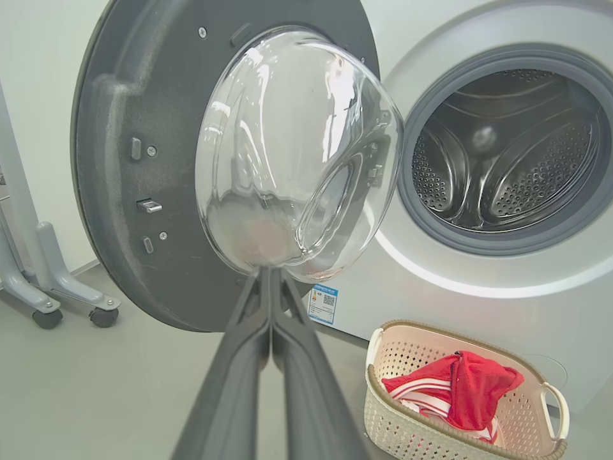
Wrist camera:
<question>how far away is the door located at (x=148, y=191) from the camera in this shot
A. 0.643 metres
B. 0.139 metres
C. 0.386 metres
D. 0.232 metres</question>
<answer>D</answer>
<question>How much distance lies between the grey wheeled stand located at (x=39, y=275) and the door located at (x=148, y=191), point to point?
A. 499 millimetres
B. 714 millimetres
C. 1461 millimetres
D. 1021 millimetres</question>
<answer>B</answer>
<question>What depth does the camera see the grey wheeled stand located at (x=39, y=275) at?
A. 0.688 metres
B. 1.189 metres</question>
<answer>A</answer>
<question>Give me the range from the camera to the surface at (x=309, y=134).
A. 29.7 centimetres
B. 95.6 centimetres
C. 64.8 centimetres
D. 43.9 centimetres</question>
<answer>A</answer>
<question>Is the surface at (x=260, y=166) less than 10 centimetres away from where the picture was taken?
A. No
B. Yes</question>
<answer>A</answer>
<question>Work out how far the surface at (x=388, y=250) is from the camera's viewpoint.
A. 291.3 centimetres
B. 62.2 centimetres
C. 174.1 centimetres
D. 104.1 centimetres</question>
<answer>B</answer>
